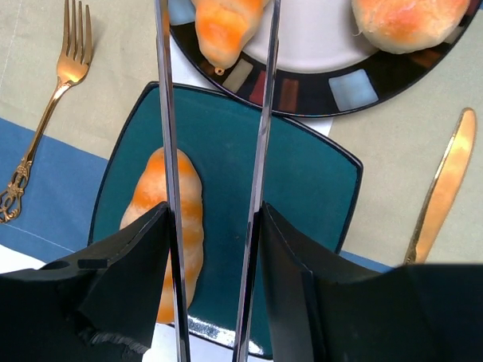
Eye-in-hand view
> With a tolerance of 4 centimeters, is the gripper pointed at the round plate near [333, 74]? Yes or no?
No
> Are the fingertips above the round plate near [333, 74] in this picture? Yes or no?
No
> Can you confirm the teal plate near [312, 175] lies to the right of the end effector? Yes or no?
Yes
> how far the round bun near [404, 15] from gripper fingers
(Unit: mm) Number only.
159
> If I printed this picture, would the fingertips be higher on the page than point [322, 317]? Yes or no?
Yes
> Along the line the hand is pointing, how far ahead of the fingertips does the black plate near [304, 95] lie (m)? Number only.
0.102
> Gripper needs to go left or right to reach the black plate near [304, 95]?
right
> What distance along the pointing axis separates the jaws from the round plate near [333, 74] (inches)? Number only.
4.5
